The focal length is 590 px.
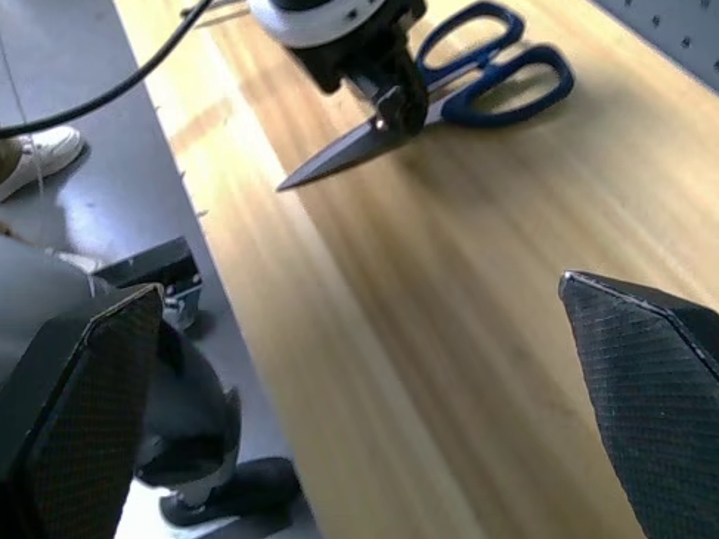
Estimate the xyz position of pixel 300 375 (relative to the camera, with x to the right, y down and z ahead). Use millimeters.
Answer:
(-25, 44, 240)

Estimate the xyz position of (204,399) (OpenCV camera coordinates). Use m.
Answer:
(-0.125, 0.104, 0.461)

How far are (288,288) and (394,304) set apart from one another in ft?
0.158

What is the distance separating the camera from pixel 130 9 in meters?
0.421

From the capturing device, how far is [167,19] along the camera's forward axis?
406 millimetres

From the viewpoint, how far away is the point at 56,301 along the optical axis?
1.081ft

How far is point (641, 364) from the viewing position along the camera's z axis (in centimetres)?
8.4

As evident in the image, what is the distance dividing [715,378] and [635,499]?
2.6cm

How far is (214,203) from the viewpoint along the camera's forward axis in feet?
0.972

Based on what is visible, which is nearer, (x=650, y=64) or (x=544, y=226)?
(x=544, y=226)

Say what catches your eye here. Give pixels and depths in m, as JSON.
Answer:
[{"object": "handles", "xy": [484, 61], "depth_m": 0.348}]

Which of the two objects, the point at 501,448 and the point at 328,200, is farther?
the point at 328,200

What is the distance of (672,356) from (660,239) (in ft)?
0.745

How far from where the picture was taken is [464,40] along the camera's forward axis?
1.207ft

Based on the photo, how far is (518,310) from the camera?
25.7cm

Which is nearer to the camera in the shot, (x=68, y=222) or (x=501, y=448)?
(x=501, y=448)

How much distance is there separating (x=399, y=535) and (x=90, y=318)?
6.48 inches

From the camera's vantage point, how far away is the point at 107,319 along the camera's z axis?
7.6 centimetres
